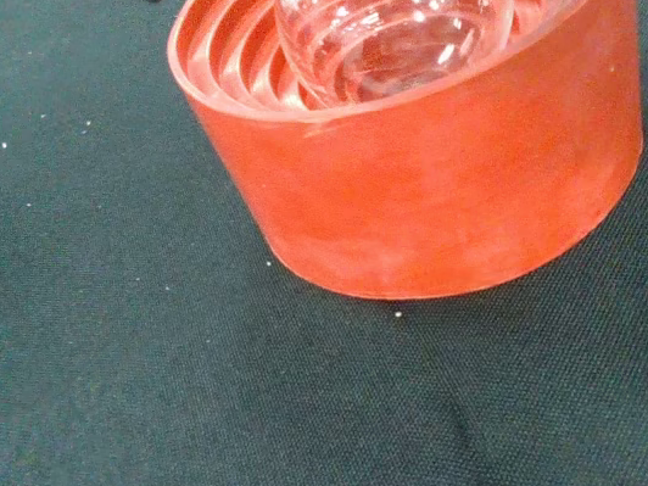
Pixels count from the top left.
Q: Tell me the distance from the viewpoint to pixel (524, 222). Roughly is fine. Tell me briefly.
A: From the viewpoint of this photo, pixel (524, 222) is 141 mm away.
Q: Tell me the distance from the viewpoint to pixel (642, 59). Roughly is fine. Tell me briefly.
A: From the viewpoint of this photo, pixel (642, 59) is 185 mm away.
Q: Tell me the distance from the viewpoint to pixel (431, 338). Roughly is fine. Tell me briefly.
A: From the viewpoint of this photo, pixel (431, 338) is 150 mm away.
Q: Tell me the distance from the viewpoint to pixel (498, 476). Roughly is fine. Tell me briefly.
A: From the viewpoint of this photo, pixel (498, 476) is 128 mm away.
